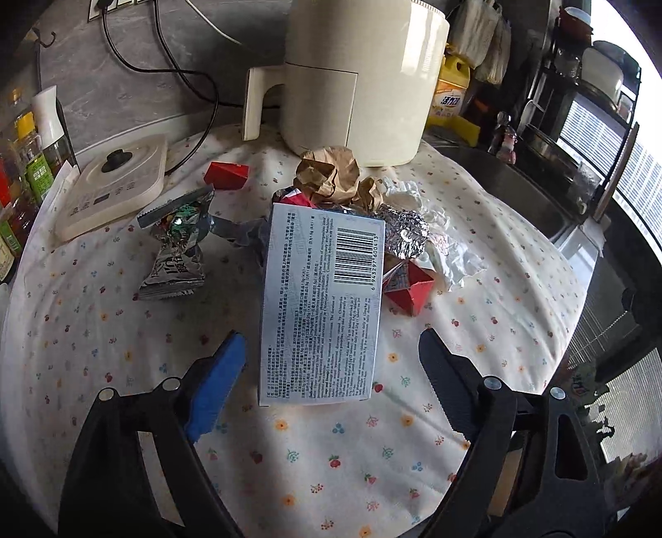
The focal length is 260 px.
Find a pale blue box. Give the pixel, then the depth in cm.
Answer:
(320, 306), 12.6 cm

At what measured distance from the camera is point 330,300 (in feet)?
0.419

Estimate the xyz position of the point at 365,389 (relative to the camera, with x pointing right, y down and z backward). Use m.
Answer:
(0.020, 0.070, -0.131)

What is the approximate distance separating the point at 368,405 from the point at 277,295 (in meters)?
0.091

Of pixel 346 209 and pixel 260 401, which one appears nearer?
pixel 260 401

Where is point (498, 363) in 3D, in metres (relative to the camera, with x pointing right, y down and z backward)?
(0.137, 0.081, -0.164)

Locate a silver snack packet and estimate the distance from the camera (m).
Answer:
(178, 243), 0.167 m

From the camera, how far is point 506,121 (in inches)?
18.17

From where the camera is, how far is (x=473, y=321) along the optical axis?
19.1cm

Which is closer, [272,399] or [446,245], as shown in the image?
[272,399]

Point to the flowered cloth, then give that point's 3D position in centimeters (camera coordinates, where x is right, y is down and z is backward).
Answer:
(314, 463), at (-0.9, 11.3, -11.2)

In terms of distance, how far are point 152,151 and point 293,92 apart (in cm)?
22.5

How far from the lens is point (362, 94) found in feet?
0.795

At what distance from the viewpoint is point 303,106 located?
267 mm

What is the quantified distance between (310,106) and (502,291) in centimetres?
29.7

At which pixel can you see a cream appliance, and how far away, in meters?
(351, 79), 0.226 meters

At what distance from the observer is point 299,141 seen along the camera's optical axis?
0.303 m

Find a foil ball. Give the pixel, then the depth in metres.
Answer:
(404, 234), 0.179 metres

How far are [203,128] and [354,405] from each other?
1.572ft

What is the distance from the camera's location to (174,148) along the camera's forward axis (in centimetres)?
32.0

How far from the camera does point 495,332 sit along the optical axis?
0.185 m
